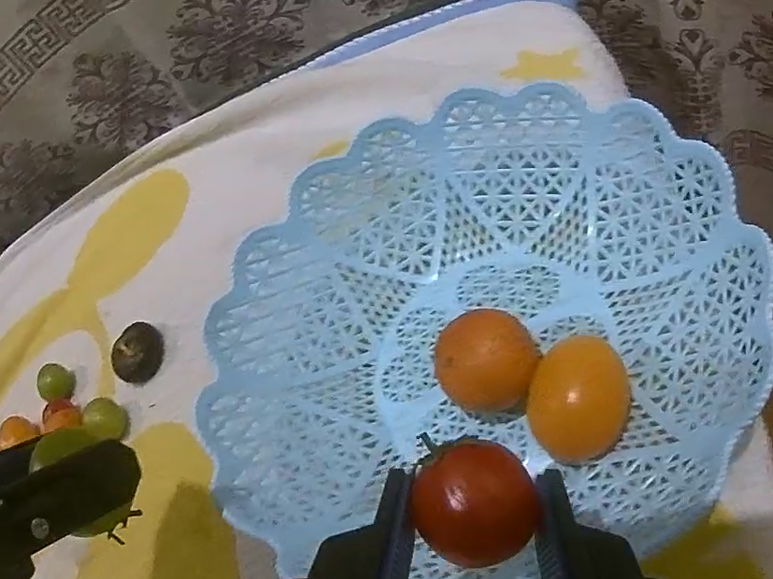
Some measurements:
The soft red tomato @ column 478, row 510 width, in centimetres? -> Best guess: 2.7 cm.
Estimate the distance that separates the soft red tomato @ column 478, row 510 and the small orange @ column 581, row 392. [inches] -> About 3.4 in.
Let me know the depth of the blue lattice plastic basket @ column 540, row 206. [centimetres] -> The blue lattice plastic basket @ column 540, row 206 sits about 25.1 cm away.
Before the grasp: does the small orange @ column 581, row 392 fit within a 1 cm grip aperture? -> No.
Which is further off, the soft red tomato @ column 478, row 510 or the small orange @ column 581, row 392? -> The small orange, by depth.
